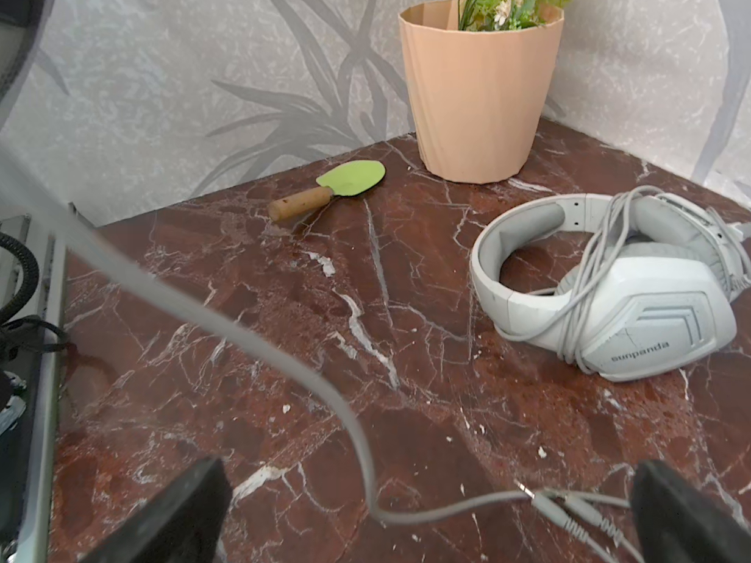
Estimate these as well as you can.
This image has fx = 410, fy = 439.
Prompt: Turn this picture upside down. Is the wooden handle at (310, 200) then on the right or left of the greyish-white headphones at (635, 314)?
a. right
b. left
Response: a

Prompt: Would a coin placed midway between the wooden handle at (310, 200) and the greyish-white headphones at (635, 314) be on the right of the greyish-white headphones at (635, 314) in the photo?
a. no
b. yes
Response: a

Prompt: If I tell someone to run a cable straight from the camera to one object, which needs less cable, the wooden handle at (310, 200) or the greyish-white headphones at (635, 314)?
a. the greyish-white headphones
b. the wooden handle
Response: a

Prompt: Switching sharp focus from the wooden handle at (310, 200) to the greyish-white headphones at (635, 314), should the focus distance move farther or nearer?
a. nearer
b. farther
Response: a

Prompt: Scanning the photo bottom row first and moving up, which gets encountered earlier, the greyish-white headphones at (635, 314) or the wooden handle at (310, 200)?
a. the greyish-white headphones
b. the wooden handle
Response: a

